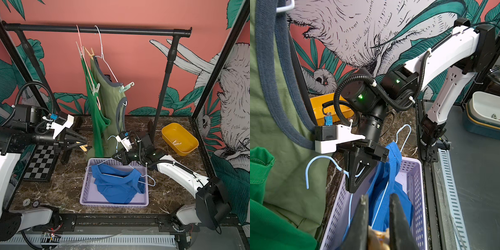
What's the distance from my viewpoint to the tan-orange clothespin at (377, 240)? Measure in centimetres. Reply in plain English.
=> The tan-orange clothespin at (377, 240) has a depth from the camera of 6 centimeters.
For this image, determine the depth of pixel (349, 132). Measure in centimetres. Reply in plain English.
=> The distance between the lens and pixel (349, 132) is 28 centimeters.
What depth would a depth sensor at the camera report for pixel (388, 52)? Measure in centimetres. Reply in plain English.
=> The estimated depth of pixel (388, 52) from the camera is 71 centimeters.
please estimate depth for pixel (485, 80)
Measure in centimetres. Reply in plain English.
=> The image puts pixel (485, 80) at a depth of 74 centimeters.
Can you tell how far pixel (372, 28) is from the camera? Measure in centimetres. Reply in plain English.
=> The camera sees pixel (372, 28) at a depth of 65 centimeters.
